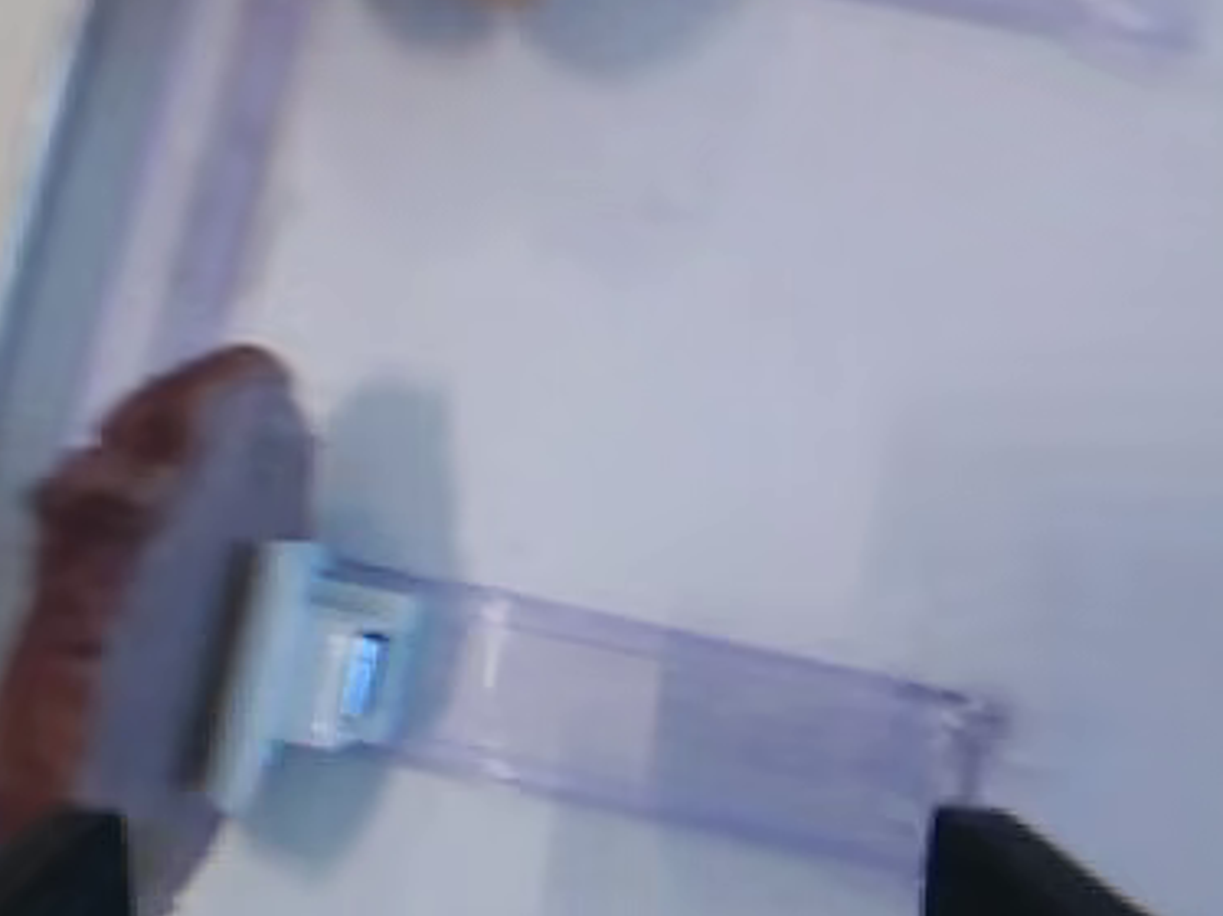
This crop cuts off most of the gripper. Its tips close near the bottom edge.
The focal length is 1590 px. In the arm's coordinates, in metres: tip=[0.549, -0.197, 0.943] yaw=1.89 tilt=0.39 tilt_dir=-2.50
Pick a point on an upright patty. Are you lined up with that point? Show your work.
Upright patty: at (112, 639)
Where the gripper would land: (632, 719)
Error right in the picture ≈ -0.058 m
Error up in the picture ≈ 0.017 m
Picture right, in the arm's axes = (cos(yaw), sin(yaw)) = (cos(1.89), sin(1.89)) = (-0.314, 0.949)
Picture up, in the arm's axes = (-sin(yaw), cos(yaw)) = (-0.949, -0.314)
Move = error right × picture right + error up × picture up = -0.058 × (-0.314, 0.949) + 0.017 × (-0.949, -0.314) = (0.002, -0.060) m
New position = tip + move = (0.549, -0.197) + (0.002, -0.060) = (0.551, -0.257) m
Distance to move = √(0.002² + (-0.060)²) = 0.060 m
Lined up (within 0.02 m)? 0.060 ≥ 0.02, so no
